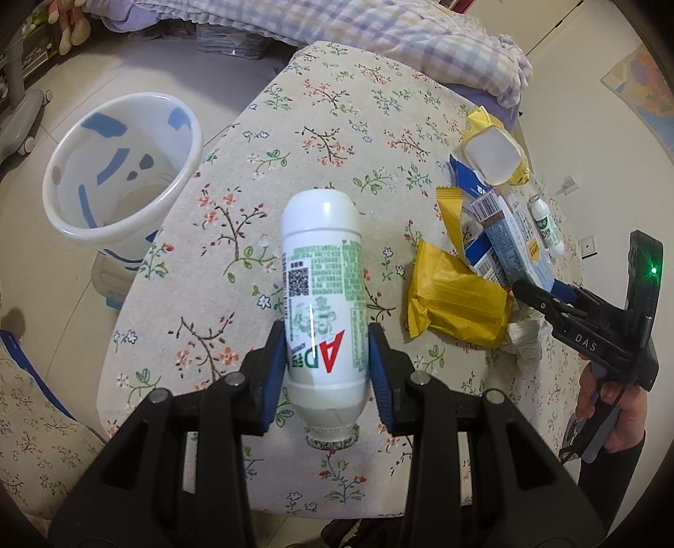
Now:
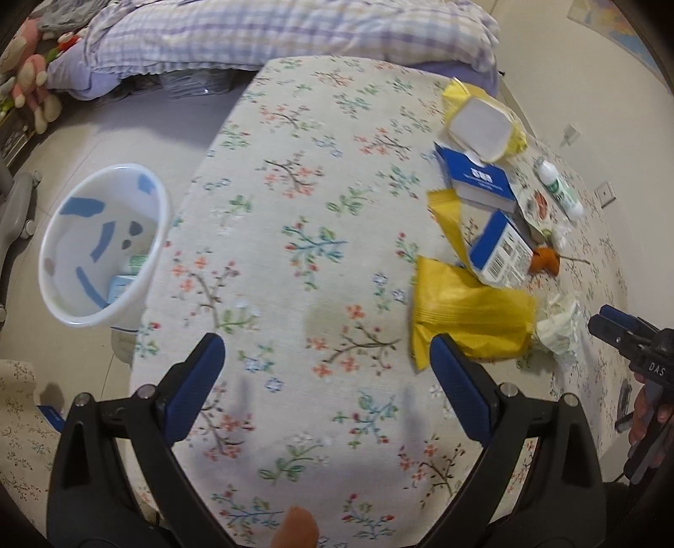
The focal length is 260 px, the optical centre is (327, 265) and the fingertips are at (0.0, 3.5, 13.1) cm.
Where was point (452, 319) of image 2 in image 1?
[442, 297]
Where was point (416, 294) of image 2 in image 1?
[414, 272]
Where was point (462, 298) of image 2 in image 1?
[452, 280]
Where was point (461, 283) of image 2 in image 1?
[453, 268]
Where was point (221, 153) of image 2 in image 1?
[264, 109]
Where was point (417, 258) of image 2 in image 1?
[419, 243]
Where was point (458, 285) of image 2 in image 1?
[450, 269]
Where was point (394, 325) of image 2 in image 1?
[393, 294]
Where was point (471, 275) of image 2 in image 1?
[463, 263]
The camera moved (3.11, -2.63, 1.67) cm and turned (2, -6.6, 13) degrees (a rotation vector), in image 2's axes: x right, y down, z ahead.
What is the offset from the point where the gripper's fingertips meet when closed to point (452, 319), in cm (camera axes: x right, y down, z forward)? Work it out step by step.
In image 1: (442, 297)
Lens distortion: too large to triangulate
Depth: about 15.5 cm
Right of the camera: about 8.3 cm
Down from the camera: about 3.6 cm
From the fingertips = (right, down, depth) - fingertips = (8.3, 3.6, 15.5) - (0.0, 3.5, 13.1) = (8.3, 0.1, 2.4) cm
Would the fingertips close on that exact spot? no
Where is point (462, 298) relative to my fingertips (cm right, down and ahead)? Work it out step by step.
In image 1: (452, 280)
Lens distortion: too large to triangulate
Depth: about 15.5 cm
Right of the camera: about 9.0 cm
Down from the camera: about 2.2 cm
From the fingertips = (right, down, depth) - fingertips = (9.0, 2.2, 15.5) - (0.0, 3.5, 13.1) = (9.0, -1.3, 2.4) cm
Would the fingertips close on that exact spot? no
